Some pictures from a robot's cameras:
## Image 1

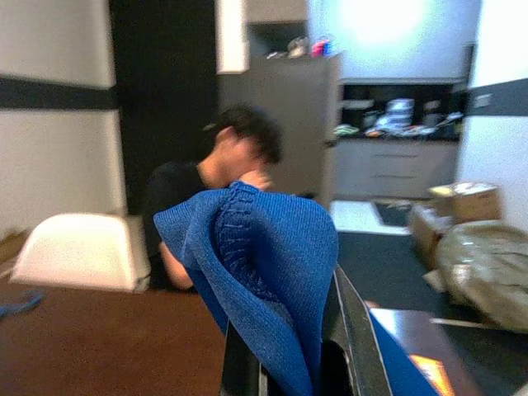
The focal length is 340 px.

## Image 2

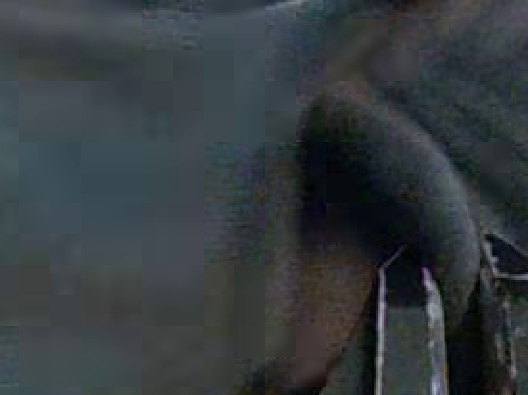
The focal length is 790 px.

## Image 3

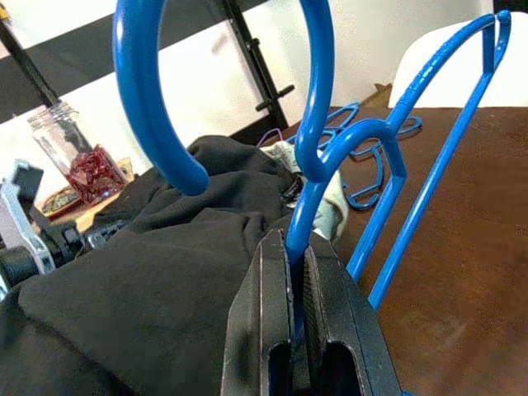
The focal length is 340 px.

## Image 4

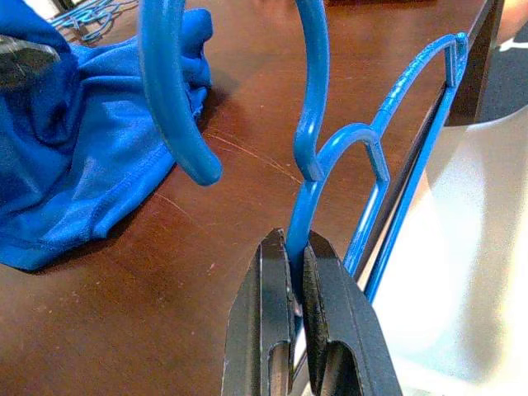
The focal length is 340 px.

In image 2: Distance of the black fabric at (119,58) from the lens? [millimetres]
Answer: 103
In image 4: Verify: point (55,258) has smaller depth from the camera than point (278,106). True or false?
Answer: True
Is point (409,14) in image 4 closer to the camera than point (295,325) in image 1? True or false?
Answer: False
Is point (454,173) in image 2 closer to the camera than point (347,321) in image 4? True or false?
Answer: False
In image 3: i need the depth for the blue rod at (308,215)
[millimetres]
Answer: 93
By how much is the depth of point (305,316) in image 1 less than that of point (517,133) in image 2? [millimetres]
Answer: 37
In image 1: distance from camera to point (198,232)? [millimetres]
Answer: 76
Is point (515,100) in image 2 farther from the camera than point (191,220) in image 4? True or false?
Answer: False
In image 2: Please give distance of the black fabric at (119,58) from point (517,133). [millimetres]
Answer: 53
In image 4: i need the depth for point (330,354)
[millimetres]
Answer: 67
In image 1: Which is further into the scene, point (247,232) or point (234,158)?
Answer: point (234,158)
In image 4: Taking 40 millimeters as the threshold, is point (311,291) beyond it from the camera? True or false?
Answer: True
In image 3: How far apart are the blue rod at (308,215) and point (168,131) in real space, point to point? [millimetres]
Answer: 44
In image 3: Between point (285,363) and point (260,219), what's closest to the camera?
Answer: point (285,363)
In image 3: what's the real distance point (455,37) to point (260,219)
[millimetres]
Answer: 135
